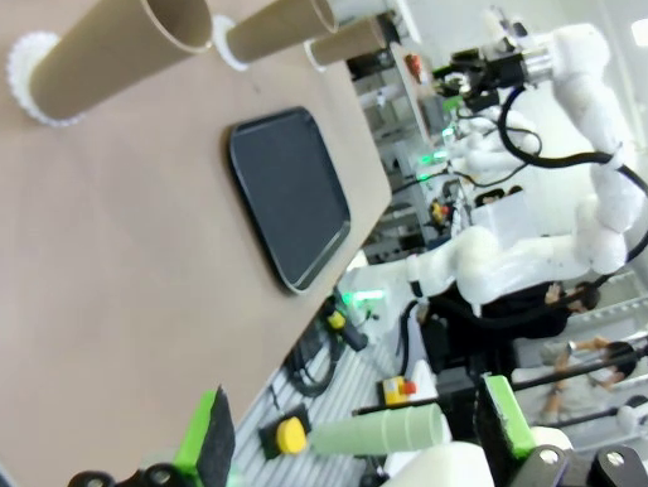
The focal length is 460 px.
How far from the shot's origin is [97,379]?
340 mm

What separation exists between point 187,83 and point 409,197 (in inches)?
101.06

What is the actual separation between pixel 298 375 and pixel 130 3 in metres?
0.748

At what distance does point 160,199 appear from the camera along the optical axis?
0.464 m

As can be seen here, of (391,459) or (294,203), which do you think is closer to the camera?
(294,203)

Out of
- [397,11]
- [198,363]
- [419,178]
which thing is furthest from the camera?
[397,11]

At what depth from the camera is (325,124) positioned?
0.962m

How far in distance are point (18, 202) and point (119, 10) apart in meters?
0.168

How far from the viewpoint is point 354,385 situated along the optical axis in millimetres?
1116

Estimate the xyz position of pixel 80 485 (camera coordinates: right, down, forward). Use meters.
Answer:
(-0.053, 0.053, 0.081)

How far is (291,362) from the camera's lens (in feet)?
2.853

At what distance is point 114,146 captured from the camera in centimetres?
41.6

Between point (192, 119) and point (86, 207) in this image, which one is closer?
point (86, 207)

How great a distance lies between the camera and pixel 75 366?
1.060ft

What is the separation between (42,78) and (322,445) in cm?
80.1

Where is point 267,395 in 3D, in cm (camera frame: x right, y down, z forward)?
(-9.9, 27.0, 78.4)

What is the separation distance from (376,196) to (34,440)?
989mm

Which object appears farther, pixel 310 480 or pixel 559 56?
pixel 310 480

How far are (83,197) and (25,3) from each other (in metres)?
0.203

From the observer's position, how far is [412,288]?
46.04 inches

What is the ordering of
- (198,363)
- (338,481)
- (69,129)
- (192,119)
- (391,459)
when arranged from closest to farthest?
(69,129) < (198,363) < (192,119) < (338,481) < (391,459)

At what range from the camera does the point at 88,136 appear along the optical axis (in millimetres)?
388

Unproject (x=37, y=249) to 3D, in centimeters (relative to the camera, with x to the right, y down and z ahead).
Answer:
(-22.8, 0.6, 31.6)
